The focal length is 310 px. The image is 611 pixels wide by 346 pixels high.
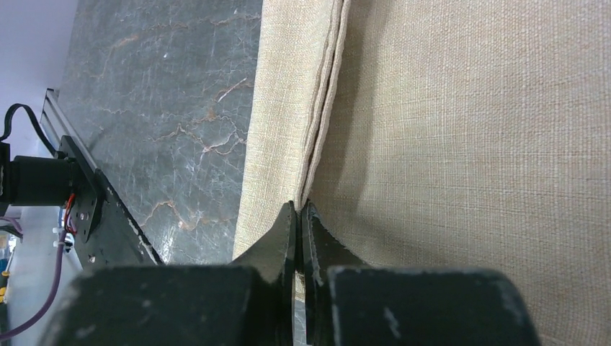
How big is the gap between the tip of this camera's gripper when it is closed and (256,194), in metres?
0.037

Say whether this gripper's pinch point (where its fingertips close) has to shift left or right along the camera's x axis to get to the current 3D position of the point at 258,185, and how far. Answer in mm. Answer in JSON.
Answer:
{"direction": "left", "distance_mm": 24}

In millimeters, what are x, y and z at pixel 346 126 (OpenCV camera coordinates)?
(21, -24, 154)

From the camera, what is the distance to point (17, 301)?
2.016 feet

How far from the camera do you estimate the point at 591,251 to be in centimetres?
9.7

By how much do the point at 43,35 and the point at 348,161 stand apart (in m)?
0.684

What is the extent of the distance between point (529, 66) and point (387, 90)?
2.11 inches

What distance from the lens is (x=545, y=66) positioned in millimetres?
107

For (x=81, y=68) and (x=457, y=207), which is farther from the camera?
(x=81, y=68)

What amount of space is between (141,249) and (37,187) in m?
0.192

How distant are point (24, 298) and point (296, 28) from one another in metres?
0.725

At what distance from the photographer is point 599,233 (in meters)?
0.096

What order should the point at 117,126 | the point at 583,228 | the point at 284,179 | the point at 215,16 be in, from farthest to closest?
the point at 117,126 > the point at 215,16 > the point at 284,179 > the point at 583,228

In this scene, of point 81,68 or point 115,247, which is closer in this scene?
point 115,247

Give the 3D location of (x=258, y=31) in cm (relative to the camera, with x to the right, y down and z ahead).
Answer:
(-3.1, -9.6, 21.0)

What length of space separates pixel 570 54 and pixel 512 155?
3.7 cm

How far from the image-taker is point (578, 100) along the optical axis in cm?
10.1

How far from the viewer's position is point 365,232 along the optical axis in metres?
0.145

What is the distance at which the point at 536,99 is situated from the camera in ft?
0.355

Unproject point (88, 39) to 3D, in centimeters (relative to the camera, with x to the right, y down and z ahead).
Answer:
(-31.8, -19.9, 45.6)

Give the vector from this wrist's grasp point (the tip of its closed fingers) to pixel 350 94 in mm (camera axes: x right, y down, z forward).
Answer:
(25, -56, 4)

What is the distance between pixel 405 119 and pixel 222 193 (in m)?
0.138

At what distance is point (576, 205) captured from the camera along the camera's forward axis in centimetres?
10.0

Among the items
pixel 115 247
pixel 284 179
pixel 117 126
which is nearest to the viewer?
pixel 284 179

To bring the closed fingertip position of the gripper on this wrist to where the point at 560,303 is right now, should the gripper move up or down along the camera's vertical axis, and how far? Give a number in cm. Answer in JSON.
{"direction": "down", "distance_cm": 2.5}

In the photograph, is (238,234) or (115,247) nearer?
(238,234)

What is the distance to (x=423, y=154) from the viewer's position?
0.428 feet
